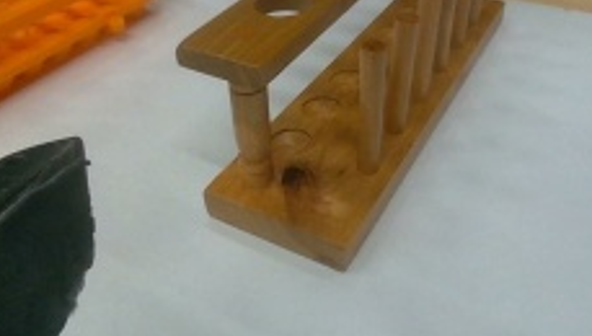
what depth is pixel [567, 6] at Estimated at 42.9 cm.
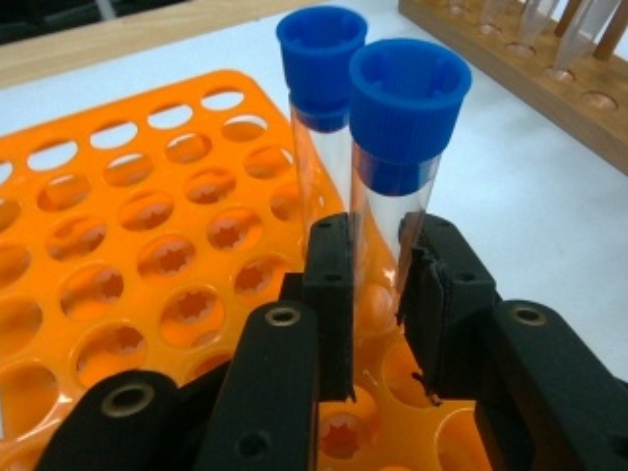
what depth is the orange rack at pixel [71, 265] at Estimated at 13.3 cm.
